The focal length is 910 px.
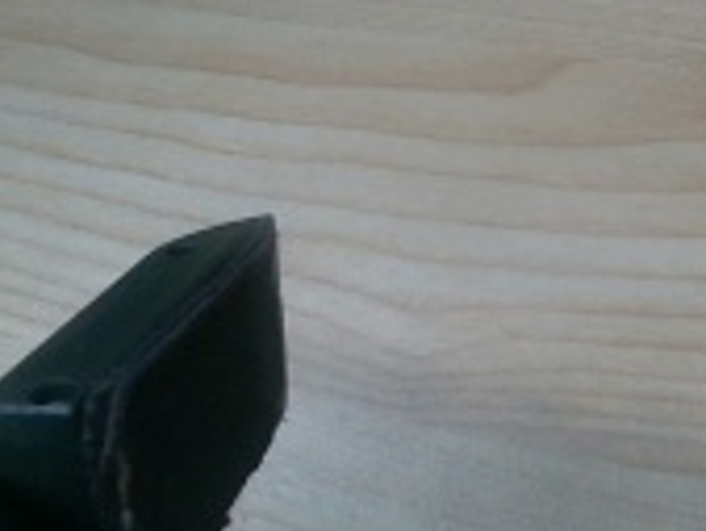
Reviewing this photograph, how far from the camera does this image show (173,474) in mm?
80

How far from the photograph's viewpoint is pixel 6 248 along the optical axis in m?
0.176

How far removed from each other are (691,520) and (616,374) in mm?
25

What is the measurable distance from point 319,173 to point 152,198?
3.1 cm

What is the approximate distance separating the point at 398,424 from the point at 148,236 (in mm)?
62

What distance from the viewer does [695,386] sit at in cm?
12.8

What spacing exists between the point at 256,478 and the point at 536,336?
4.6cm

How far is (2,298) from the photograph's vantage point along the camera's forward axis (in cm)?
16.8

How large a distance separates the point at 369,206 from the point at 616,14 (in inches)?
2.81

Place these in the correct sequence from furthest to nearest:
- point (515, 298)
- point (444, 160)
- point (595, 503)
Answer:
1. point (444, 160)
2. point (515, 298)
3. point (595, 503)

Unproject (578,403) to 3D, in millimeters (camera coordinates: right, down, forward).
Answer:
(33, 20, 131)

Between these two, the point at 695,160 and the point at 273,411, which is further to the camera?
the point at 695,160

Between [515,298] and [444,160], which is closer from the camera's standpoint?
[515,298]

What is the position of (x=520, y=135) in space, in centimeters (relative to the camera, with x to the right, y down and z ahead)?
(3.2, -2.4, 16.8)

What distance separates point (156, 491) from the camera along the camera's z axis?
0.077 metres

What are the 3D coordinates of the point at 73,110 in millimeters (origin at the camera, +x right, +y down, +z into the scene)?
(-55, -32, 198)

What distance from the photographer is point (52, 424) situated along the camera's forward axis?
0.225 ft

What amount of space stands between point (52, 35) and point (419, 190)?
10.1cm

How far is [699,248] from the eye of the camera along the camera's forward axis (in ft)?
0.469

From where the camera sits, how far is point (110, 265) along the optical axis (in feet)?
0.551

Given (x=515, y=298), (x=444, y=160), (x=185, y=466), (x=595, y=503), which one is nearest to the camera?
(x=185, y=466)

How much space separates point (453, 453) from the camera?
0.429 ft
